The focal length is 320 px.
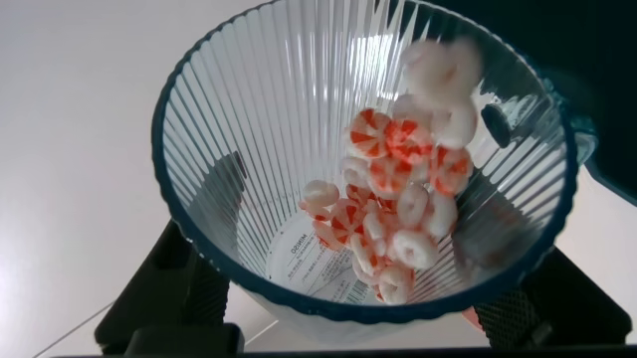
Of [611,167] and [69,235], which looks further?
[69,235]

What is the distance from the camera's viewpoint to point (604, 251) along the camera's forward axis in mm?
258

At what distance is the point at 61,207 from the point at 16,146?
8.4 cm

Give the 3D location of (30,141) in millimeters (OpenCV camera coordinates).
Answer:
(-296, -38, 334)

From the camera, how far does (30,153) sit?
13.35 inches

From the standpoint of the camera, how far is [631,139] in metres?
0.123

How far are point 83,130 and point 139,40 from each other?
0.116 metres

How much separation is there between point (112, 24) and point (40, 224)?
25.6 cm

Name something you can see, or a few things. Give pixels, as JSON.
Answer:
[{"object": "cup", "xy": [249, 129]}, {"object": "solid", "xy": [403, 199]}]

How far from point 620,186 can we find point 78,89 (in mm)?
426

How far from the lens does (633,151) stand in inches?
4.82

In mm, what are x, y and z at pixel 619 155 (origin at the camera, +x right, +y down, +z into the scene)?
(119, -9, 124)

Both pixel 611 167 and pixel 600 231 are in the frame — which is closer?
pixel 611 167

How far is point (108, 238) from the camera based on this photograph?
1.380 feet

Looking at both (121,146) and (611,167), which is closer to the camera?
(611,167)

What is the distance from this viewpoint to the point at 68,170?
35.8 cm

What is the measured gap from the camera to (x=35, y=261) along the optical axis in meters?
0.407

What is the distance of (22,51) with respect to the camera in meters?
0.308
